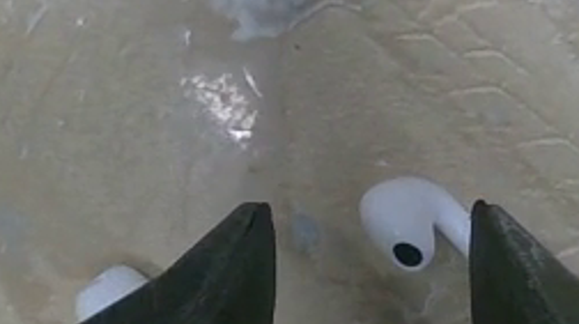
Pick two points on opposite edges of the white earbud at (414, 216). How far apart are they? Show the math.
Physical size ≈ 1.8 cm
Opposite edges: (402, 178), (429, 261)
Apparent size = sqrt((429 - 402)^2 + (261 - 178)^2) = 87 px
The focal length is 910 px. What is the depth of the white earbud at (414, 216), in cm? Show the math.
Distance from the camera = focal length * physical size / apparent size = 910 * 1.8 / 87 = 18.8 cm
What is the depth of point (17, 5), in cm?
17.1
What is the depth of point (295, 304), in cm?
18.2
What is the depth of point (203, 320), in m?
0.093
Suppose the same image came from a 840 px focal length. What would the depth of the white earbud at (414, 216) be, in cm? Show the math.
Distance from the camera = focal length * physical size / apparent size = 840 * 1.8 / 87 = 17.4 cm
